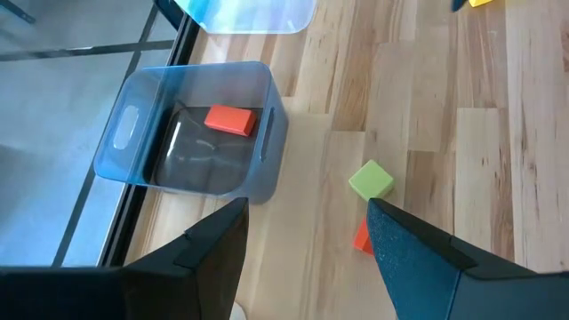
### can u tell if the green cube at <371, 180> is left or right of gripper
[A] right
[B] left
A

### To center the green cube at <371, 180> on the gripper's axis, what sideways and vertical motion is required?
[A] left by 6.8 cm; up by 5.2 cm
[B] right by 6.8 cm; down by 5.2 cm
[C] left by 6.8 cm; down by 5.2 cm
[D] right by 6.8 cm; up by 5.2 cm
B

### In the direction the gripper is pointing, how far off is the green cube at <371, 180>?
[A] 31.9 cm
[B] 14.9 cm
B

